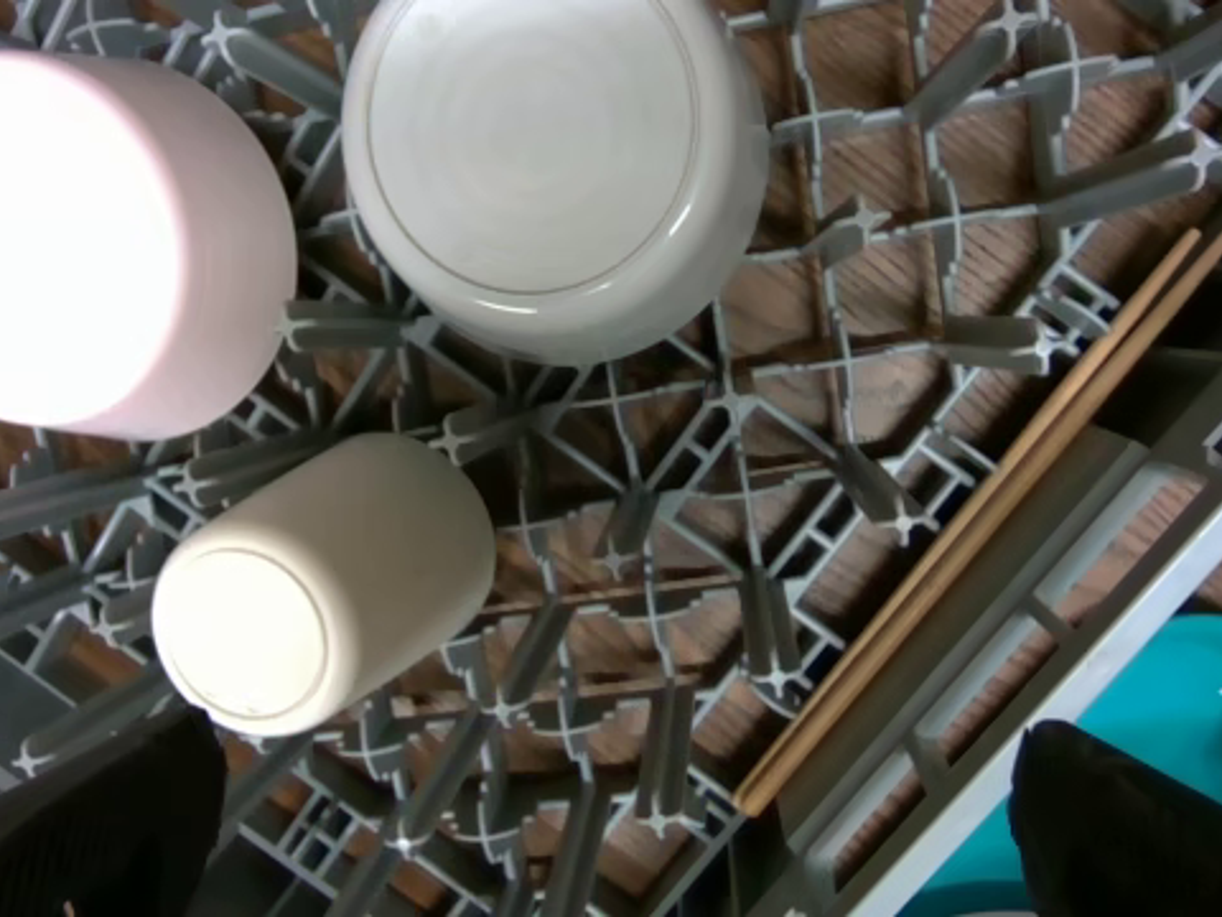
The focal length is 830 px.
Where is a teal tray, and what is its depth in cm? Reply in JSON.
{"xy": [1220, 686], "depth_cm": 29.3}
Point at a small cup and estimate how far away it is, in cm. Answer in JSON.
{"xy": [332, 576], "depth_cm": 20.2}
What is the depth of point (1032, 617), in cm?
23.1
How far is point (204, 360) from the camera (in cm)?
24.0
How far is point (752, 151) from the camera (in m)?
0.212
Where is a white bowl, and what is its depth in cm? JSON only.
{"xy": [553, 118], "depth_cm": 19.8}
